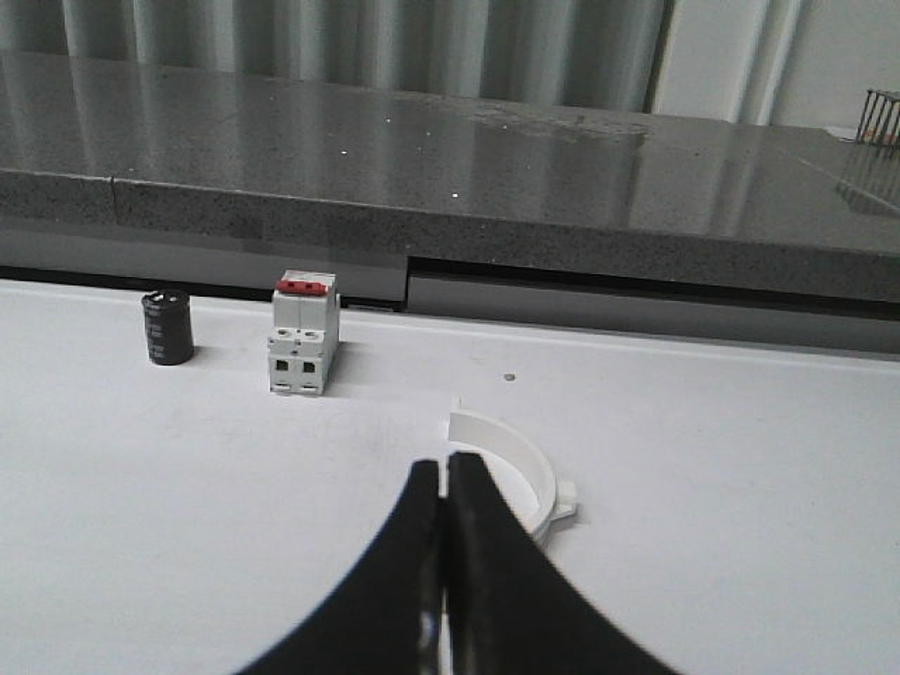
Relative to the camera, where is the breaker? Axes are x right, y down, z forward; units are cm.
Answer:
-9.2, -1.5, 45.3
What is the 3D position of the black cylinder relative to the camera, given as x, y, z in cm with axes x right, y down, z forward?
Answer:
-18.6, -0.8, 46.4
